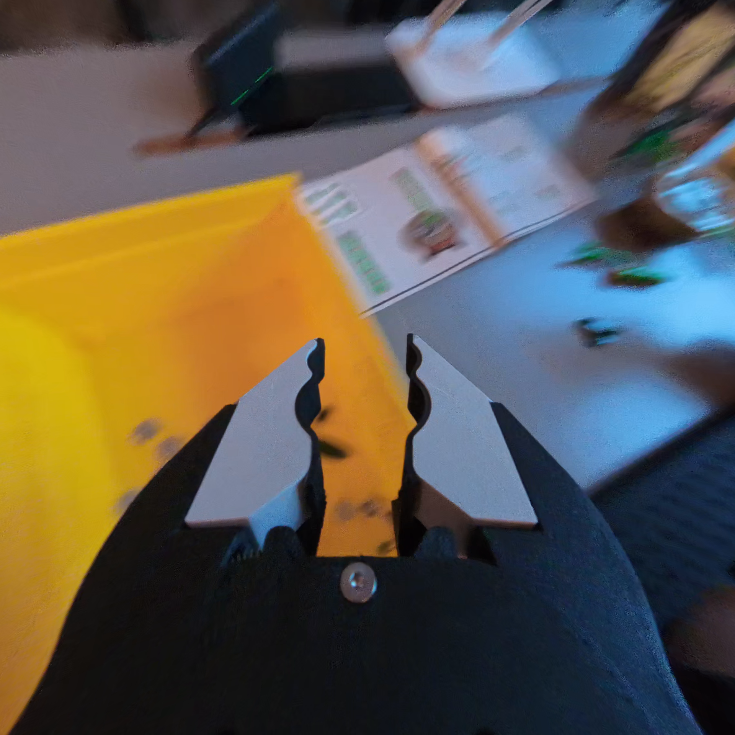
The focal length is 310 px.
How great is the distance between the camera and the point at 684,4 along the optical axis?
377mm

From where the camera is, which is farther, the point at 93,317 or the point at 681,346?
the point at 681,346

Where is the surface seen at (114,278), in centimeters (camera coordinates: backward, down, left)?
(-22.1, -6.4, 18.2)

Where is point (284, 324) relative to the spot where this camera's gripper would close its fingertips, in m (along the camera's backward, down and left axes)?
(-0.139, -0.026, 0.078)

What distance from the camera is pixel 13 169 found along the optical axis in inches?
11.85

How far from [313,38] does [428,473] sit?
61.7 cm

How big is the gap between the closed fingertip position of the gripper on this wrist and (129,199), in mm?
326

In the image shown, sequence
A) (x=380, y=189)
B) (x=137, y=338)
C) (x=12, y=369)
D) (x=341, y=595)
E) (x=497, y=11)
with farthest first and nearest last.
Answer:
1. (x=497, y=11)
2. (x=380, y=189)
3. (x=137, y=338)
4. (x=12, y=369)
5. (x=341, y=595)

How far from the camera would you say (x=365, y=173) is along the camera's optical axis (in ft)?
1.209

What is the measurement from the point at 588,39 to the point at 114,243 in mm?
832

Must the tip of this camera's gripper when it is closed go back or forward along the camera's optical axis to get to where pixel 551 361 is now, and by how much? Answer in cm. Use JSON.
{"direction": "forward", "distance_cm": 17.8}

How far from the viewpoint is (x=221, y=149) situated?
0.349 m

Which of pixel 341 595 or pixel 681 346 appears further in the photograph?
pixel 681 346

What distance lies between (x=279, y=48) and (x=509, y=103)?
33.1cm

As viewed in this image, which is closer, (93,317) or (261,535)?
(261,535)

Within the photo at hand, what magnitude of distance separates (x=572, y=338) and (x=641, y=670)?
364mm

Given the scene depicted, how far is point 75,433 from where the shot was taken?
8.48 inches

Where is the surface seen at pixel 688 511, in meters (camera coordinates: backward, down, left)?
(-0.277, 0.130, -0.289)

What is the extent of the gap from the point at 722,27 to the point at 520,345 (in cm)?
48.3

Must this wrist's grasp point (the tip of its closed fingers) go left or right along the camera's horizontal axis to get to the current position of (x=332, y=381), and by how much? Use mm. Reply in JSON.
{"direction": "left", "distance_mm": 31}

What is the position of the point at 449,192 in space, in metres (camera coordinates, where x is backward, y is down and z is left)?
(-0.375, -0.213, -0.100)

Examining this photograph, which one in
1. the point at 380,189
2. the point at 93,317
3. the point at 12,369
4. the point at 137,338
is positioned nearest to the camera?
the point at 12,369

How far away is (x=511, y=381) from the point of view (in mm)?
315

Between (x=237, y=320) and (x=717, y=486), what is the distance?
476 millimetres

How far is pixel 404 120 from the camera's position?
41.1 centimetres

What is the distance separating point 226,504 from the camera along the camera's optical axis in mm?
66

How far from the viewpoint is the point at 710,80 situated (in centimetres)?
42.5
